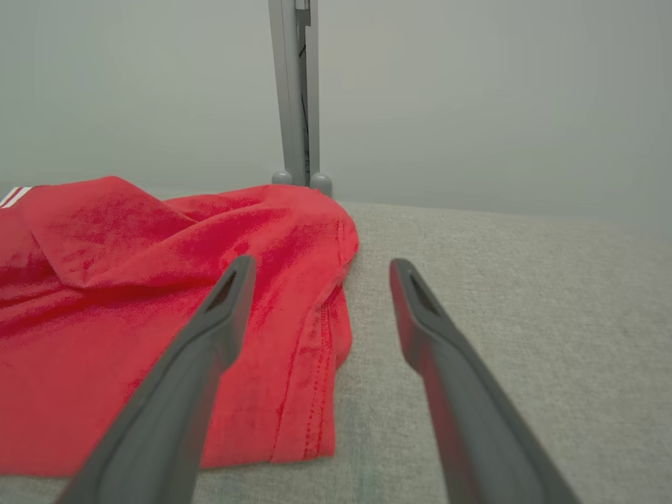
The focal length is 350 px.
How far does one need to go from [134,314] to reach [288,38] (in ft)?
1.433

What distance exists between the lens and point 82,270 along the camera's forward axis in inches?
7.19

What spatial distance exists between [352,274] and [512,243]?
0.136 m

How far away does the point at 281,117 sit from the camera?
540 mm

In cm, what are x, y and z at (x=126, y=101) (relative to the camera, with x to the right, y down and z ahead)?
(-35.5, -25.5, 55.4)

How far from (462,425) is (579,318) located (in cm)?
19.7

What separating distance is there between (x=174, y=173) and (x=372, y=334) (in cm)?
58.5

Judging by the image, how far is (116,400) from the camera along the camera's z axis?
0.504 feet

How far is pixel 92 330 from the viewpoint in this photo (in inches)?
7.19

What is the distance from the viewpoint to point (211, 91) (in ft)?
1.723

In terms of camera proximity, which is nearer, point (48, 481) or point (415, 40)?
point (48, 481)

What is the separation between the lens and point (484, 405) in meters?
0.064

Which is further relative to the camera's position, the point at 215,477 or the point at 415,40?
the point at 415,40

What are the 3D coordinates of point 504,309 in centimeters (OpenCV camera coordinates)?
(10.5, 3.6, 21.5)

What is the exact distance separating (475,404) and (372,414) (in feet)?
0.351

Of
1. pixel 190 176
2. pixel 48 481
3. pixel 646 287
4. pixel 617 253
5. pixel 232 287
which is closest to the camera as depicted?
pixel 232 287

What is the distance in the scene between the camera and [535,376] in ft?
0.589

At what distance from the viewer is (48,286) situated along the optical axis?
186 mm

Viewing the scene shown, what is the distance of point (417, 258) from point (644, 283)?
16.2cm

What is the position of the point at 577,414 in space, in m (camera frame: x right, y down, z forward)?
(0.116, 0.079, 0.164)

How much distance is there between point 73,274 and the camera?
0.587 feet

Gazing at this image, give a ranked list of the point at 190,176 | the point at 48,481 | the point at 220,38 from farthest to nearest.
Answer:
the point at 190,176, the point at 220,38, the point at 48,481

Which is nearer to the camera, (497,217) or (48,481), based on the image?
(48,481)
